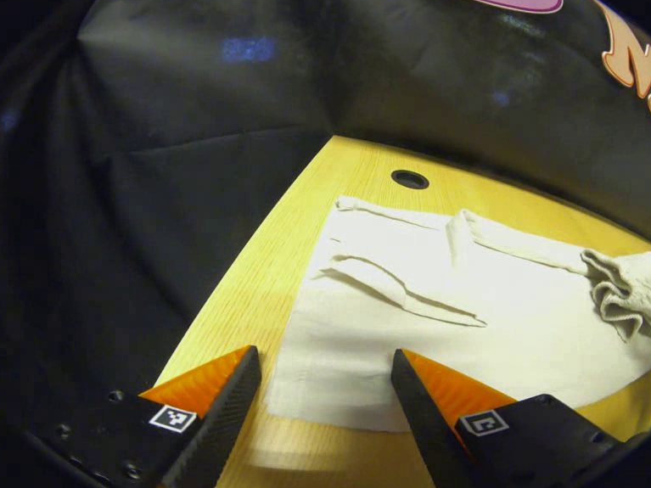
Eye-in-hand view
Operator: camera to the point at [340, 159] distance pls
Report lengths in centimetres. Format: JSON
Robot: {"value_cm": 35.1}
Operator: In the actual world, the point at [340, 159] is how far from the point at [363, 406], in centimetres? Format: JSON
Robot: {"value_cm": 32.4}
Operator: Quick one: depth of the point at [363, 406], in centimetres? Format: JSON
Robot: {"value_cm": 12.2}
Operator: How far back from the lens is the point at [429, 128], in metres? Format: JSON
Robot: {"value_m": 0.355}
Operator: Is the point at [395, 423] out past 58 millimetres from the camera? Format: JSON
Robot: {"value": true}
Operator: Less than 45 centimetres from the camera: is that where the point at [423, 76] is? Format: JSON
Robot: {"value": true}
